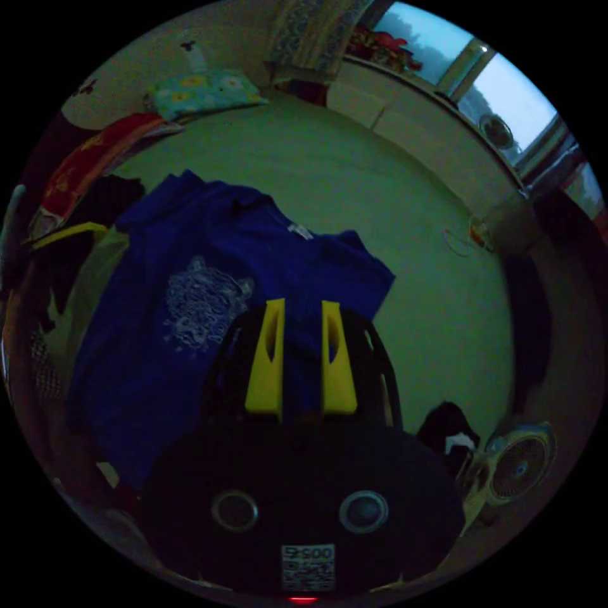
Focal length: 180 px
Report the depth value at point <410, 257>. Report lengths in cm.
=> 64.9 cm
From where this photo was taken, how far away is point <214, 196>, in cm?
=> 46.8 cm
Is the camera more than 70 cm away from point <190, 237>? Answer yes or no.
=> no
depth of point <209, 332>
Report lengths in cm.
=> 37.9 cm
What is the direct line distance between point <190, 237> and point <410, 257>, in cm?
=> 79.4 cm
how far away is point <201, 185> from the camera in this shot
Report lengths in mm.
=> 464 mm
